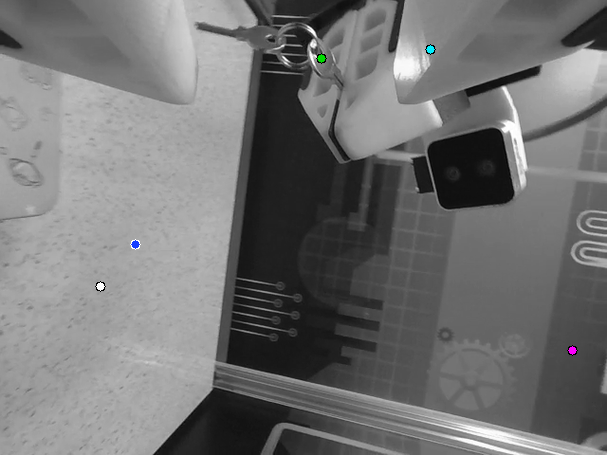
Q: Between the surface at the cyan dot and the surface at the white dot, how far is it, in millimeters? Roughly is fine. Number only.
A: 393
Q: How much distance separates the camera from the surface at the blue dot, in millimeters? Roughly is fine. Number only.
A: 421
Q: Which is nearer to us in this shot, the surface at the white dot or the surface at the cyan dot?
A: surface at the cyan dot
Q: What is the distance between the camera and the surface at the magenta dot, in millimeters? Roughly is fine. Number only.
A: 655
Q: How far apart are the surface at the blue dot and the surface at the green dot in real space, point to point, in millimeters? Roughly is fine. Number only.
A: 354
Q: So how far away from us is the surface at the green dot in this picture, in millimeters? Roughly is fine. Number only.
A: 140
